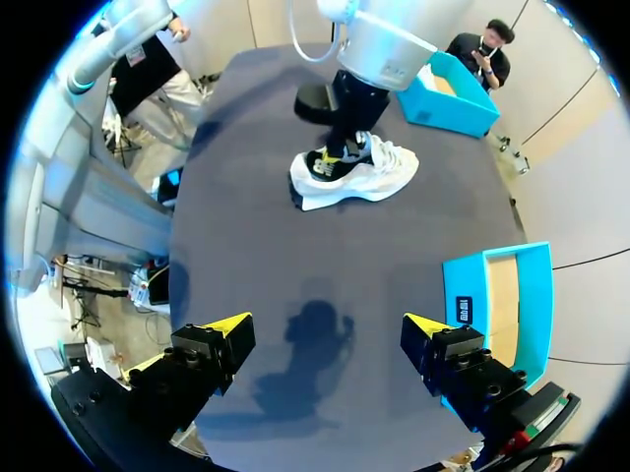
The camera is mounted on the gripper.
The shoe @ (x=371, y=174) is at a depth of 36.2 centimeters.
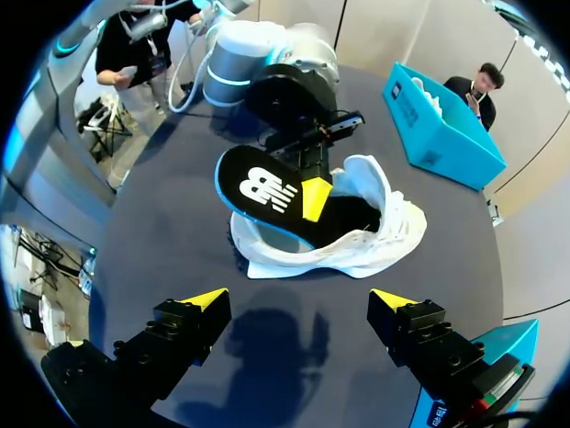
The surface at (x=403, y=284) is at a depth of 25.2 centimeters.
